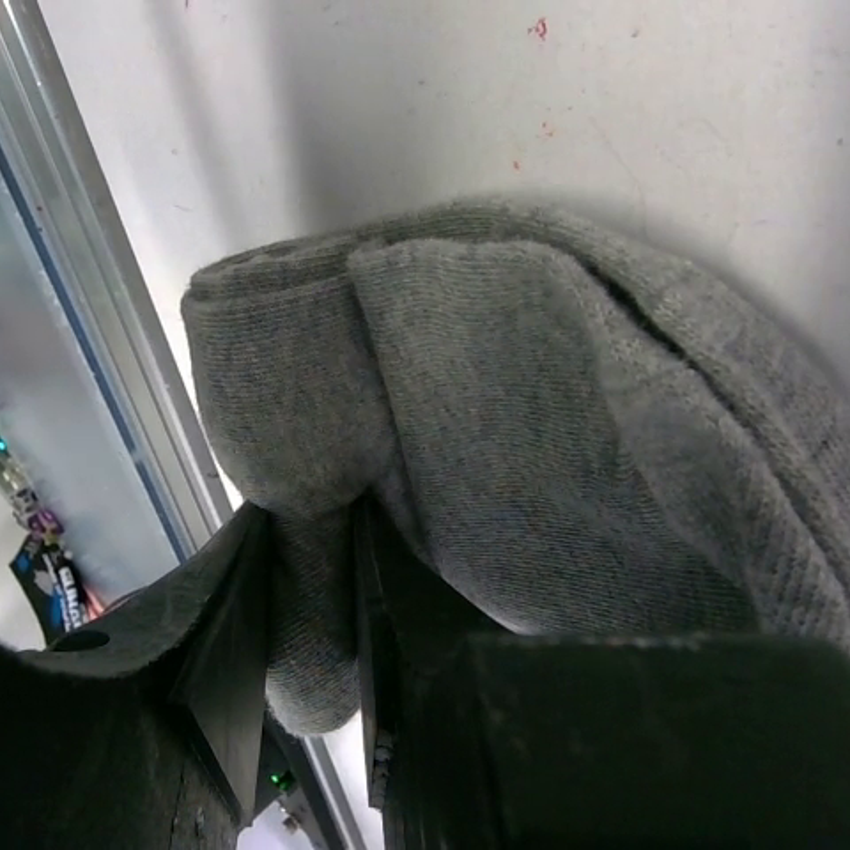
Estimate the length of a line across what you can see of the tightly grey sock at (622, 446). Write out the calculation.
Physical size ≈ 9.4 cm
Endpoints: (236, 482), (848, 426)
Size in pixels = √((848 - 236)² + (482 - 426)²) = 615 px
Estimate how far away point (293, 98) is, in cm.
12.7
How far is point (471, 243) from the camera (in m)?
0.10
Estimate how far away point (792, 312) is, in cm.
8.0
